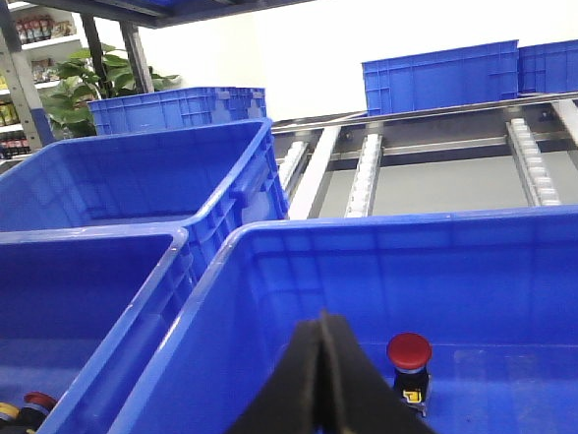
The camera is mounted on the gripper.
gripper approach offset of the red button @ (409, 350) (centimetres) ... 26.3
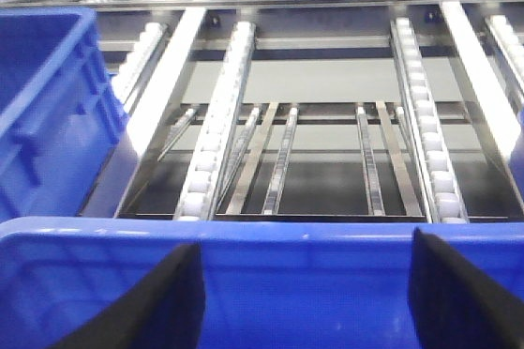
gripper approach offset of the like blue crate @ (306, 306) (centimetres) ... 17.9
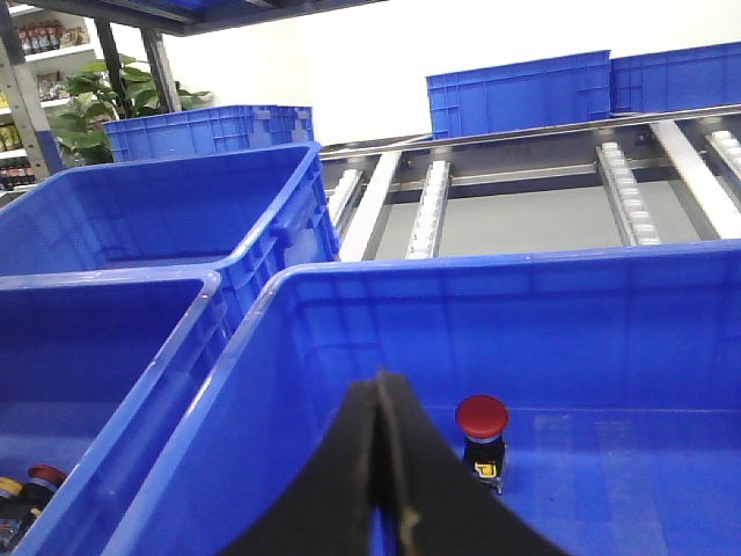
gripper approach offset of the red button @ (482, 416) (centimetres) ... 26.3
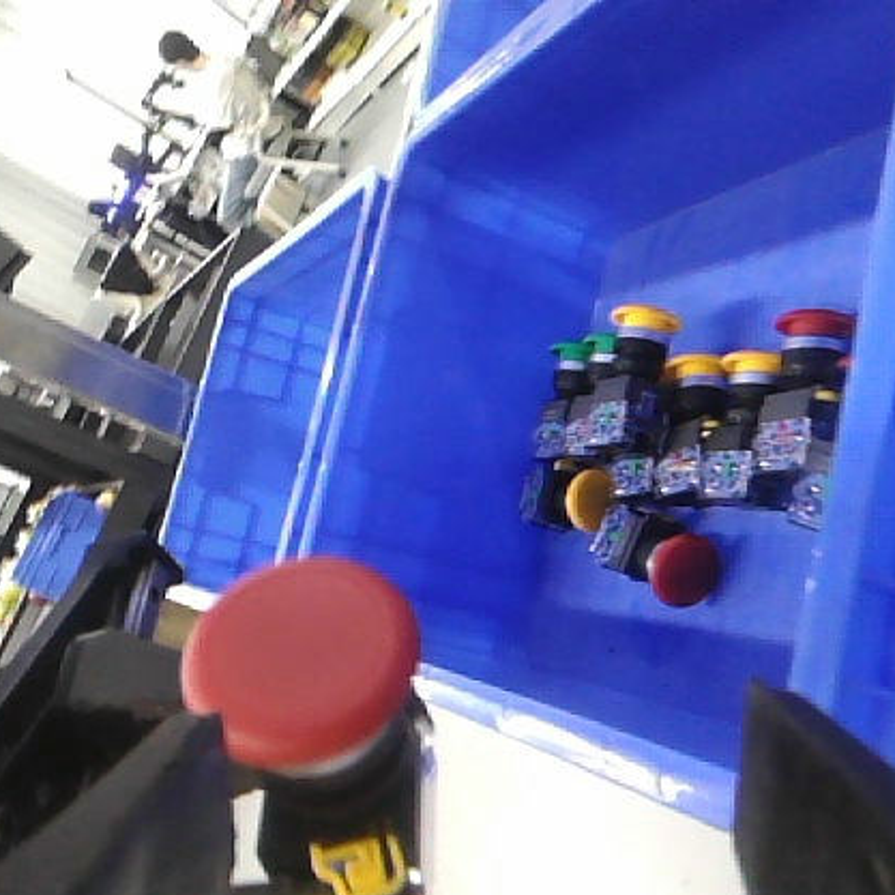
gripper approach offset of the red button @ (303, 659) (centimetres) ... 4.9
